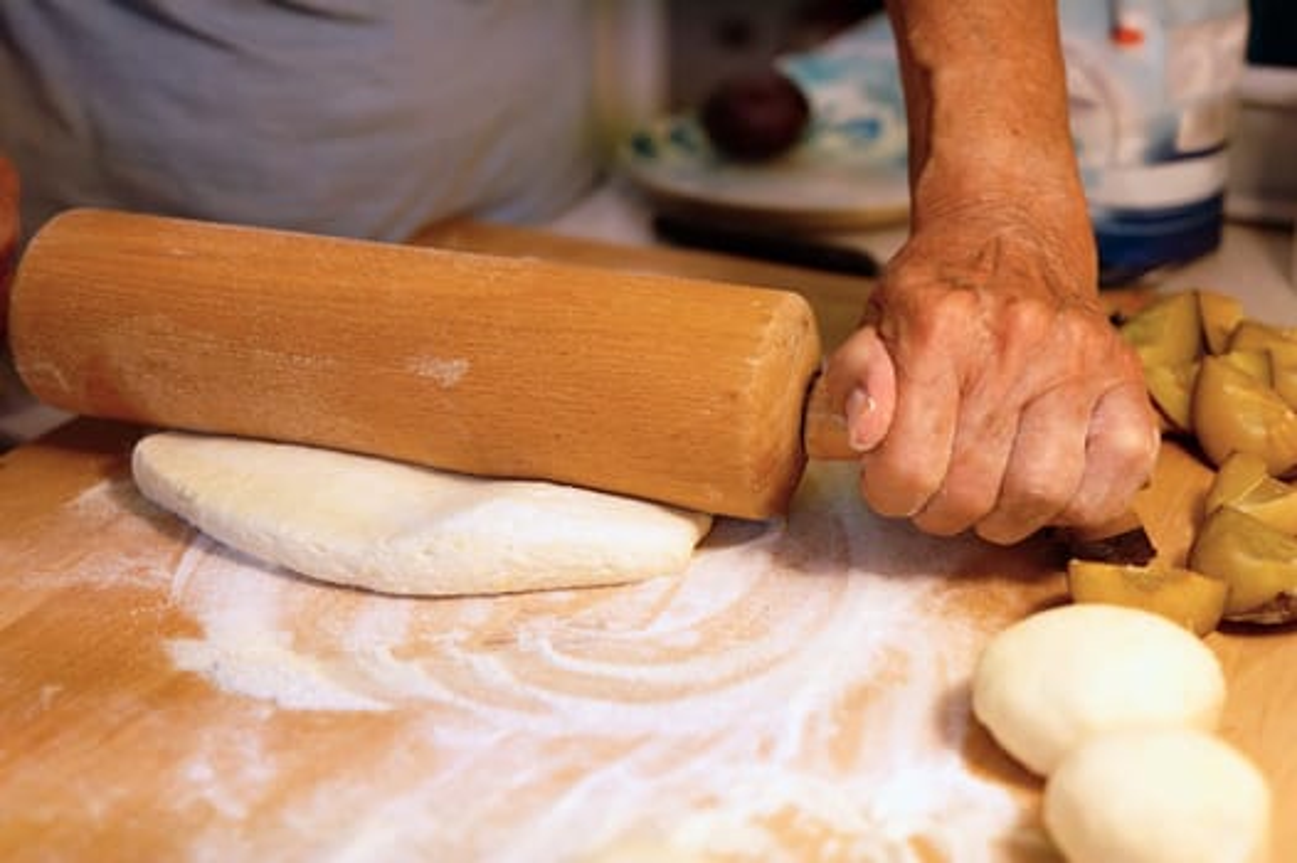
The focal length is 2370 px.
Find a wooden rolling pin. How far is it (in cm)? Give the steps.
Location: (425, 358)
Edges: (18, 299), (839, 425)
Span in pixels = sqrt((839 - 18)**2 + (425 - 299)**2) = 831 px
Physical span ~ 26.1 cm
Distance = focal length * physical span / span in pixels = 2370 * 26.1 / 831 = 74.4 cm
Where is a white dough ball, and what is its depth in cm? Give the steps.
Location: (1091, 679)
Edges: (972, 694), (1219, 664)
Span in pixels = sqrt((1219 - 972)**2 + (694 - 664)**2) = 249 px
Physical span ~ 6.7 cm
Distance = focal length * physical span / span in pixels = 2370 * 6.7 / 249 = 63.8 cm
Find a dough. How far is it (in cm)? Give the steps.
Location: (410, 521)
Edges: (139, 482), (686, 556)
Span in pixels = sqrt((686 - 139)**2 + (556 - 482)**2) = 552 px
Physical span ~ 17.1 cm
Distance = focal length * physical span / span in pixels = 2370 * 17.1 / 552 = 73.4 cm
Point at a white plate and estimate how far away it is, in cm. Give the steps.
Location: (773, 186)
Edges: (622, 166), (906, 188)
Span in pixels = sqrt((906 - 622)**2 + (188 - 166)**2) = 285 px
Physical span ~ 12.6 cm
Distance = focal length * physical span / span in pixels = 2370 * 12.6 / 285 = 104.8 cm
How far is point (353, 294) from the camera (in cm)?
75.0
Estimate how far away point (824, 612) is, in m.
0.717
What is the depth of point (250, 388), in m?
0.763
